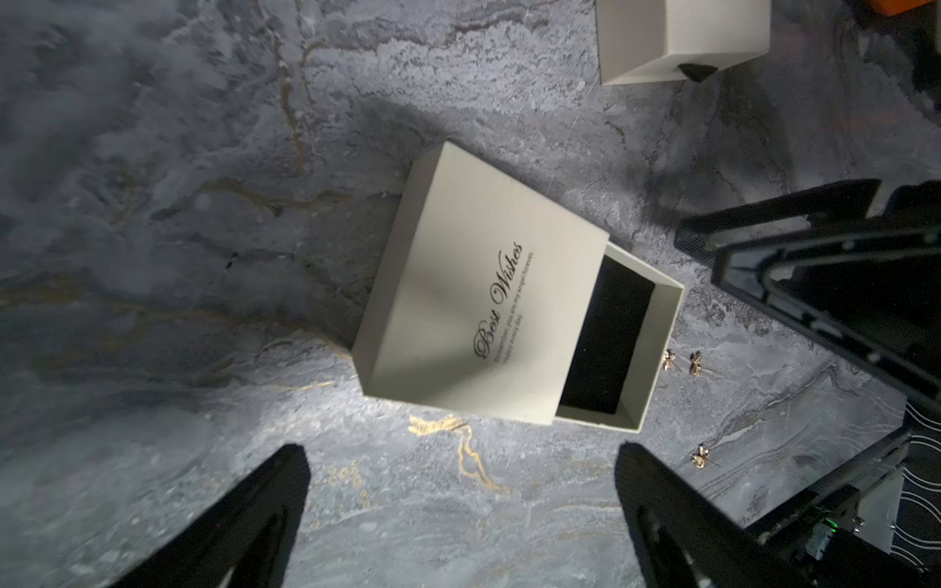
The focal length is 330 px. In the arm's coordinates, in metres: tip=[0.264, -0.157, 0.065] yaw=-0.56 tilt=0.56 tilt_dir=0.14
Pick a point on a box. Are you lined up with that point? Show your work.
Box: at (517, 319)
Where the gripper would land: (409, 384)
Offset right in the picture ≈ 0.031 m
Offset up in the picture ≈ 0.033 m
Picture right, in the arm's axes = (cos(yaw), sin(yaw)) = (cos(-0.56), sin(-0.56)) = (0.847, -0.531)
Picture up, in the arm's axes = (-sin(yaw), cos(yaw)) = (0.531, 0.847)
Move = offset right × picture right + offset up × picture up = 0.031 × (0.847, -0.531) + 0.033 × (0.531, 0.847) = (0.044, 0.011) m
Goal = tip + move = (0.264, -0.157) + (0.044, 0.011) = (0.308, -0.146) m
Distance to move = √(0.044² + 0.011²) = 0.045 m
Lined up (within 0.02 m)? 0.045 ≥ 0.02, so no
